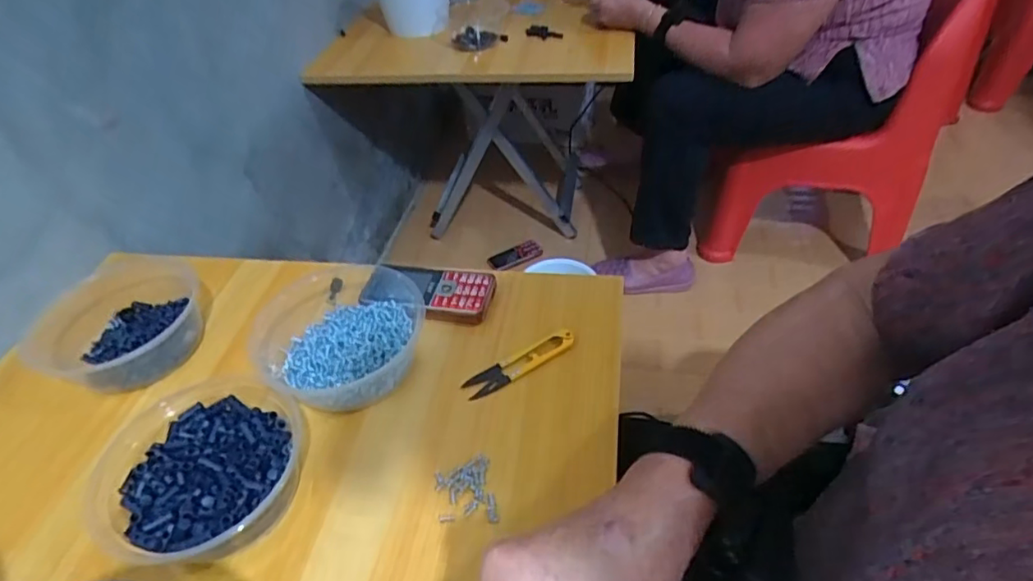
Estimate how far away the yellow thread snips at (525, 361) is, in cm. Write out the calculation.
Endpoints: (463, 389), (571, 331)
Physical size ≈ 10.6 cm
Size in pixels = √((571 - 463)² + (389 - 331)²) = 123 px
Focal length ≈ 560 px
Distance = focal length · physical size / size in pixels = 560 · 10.6 / 123 = 48.3 cm
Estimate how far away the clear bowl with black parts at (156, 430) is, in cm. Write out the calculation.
Endpoints: (93, 473), (300, 473)
Physical size ≈ 14.8 cm
Size in pixels = 300 - 93 = 207 px
Distance = focal length · physical size / size in pixels = 560 · 14.8 / 207 = 40.0 cm
